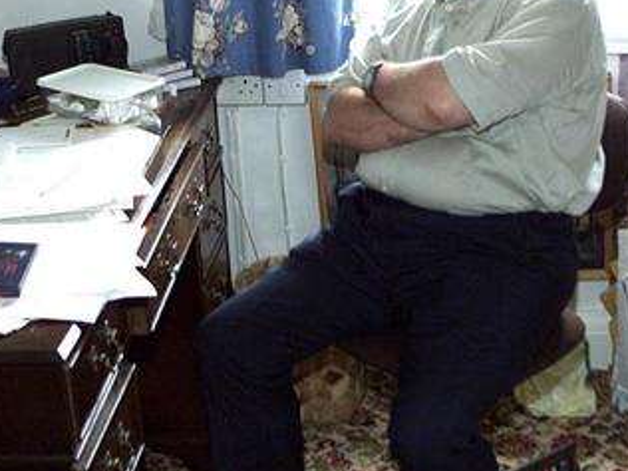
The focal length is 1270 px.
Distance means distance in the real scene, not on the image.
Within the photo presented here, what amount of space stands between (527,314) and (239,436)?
1.80 ft

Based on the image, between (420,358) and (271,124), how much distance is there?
108 centimetres

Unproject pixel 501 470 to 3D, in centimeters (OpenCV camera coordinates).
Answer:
(40, 50, 271)

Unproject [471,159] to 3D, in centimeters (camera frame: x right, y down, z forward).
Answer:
(27, -13, 222)

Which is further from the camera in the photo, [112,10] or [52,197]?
[112,10]

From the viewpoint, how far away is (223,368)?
2.24 meters

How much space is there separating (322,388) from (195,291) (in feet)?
1.54

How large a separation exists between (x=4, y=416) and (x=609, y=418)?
1.69 meters

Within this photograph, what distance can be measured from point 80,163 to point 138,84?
39cm

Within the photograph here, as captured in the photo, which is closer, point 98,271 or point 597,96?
point 98,271

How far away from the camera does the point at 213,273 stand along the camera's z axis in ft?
8.87

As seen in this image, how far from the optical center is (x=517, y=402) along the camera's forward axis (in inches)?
117

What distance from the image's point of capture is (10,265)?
1764 mm

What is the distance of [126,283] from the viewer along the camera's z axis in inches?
69.5

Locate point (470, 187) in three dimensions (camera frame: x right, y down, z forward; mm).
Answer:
(271, -83, 2209)

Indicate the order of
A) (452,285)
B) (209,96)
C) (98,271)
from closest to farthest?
(98,271) → (452,285) → (209,96)

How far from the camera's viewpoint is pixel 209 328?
7.42 ft

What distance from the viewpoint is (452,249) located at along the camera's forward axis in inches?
88.5

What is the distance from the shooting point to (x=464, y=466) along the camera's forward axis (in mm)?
2045

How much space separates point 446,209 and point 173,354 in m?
0.77

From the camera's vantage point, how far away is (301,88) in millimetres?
2990

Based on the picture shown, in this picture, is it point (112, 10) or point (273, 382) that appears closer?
point (273, 382)

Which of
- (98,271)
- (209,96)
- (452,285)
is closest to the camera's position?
(98,271)
